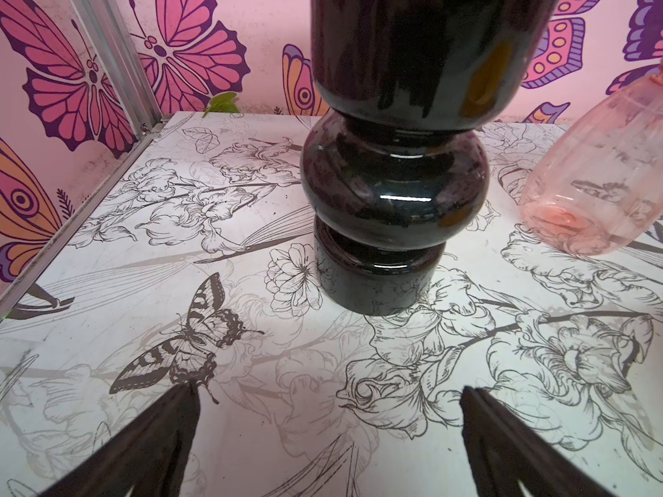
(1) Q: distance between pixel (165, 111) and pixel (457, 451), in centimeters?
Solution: Best guess: 52.5 cm.
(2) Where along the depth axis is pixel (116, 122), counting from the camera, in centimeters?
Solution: 38.7 cm from the camera.
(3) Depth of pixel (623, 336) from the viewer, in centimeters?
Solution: Pixel (623, 336) sits about 19.1 cm away.
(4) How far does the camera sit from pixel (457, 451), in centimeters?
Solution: Somewhere near 15.0 cm.
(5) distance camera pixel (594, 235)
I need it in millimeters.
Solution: Approximately 231 mm.
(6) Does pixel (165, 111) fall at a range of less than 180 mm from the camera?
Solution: No
